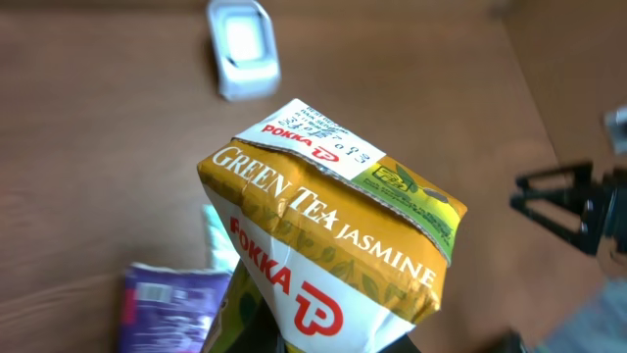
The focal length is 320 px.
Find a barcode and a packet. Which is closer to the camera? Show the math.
Barcode: at (153, 292), depth: about 37.0 cm
Packet: at (340, 224), depth: about 7.2 cm
Depths: 7.2 < 37.0
Closer to the camera: packet
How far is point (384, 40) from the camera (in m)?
0.70
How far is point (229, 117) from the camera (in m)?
0.52
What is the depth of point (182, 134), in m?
0.48
